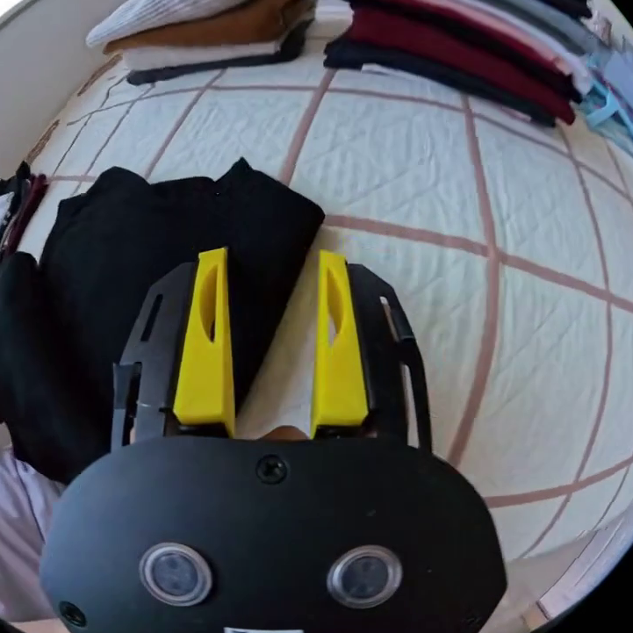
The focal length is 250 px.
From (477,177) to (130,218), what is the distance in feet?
0.94

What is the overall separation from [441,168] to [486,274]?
0.285ft

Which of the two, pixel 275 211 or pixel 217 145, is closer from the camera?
pixel 275 211

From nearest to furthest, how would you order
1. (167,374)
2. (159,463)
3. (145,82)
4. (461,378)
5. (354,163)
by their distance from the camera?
(159,463) < (167,374) < (461,378) < (354,163) < (145,82)

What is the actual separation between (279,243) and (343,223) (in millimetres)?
46

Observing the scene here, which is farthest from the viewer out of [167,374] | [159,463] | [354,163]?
[354,163]

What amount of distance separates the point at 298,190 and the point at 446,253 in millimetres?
108

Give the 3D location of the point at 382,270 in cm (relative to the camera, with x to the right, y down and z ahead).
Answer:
(4.0, -2.6, 14.4)

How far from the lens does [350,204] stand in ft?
0.51

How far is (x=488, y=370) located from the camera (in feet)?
0.42

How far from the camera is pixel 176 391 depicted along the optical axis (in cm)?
6.2

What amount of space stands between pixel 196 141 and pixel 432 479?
28.3 cm

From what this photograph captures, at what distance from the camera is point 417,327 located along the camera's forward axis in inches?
5.37

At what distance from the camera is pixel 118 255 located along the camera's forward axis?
149 mm

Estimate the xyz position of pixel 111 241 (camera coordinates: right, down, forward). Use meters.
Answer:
(-0.169, -0.058, 0.152)

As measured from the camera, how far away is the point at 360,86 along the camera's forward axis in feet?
0.59

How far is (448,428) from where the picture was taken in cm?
12.5

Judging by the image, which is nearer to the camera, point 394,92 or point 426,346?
point 426,346

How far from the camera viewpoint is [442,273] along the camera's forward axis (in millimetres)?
140

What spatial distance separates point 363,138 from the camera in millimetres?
165

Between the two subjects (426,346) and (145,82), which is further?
(145,82)

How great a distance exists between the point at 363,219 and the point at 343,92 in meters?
0.15

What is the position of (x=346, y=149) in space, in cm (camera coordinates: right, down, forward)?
(2.7, -12.7, 16.4)
